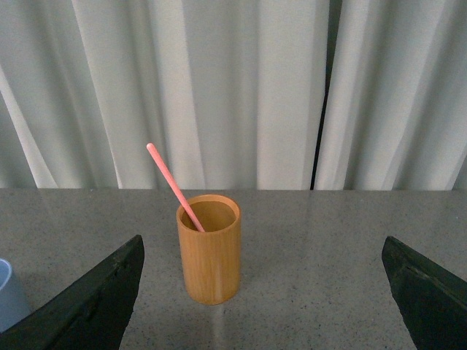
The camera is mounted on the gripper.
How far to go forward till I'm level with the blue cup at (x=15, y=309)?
Around 129mm forward.
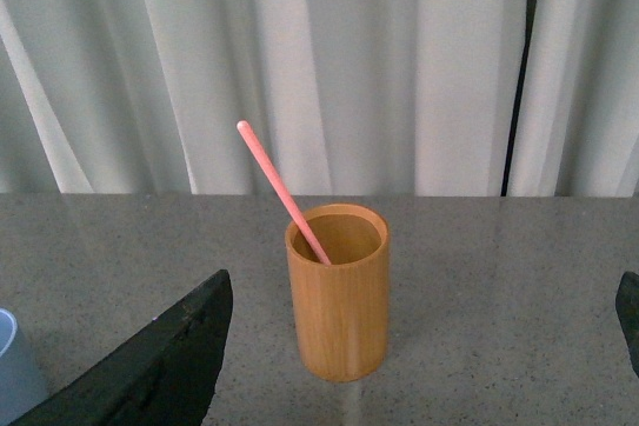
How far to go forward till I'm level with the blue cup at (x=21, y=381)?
Around 130mm forward.
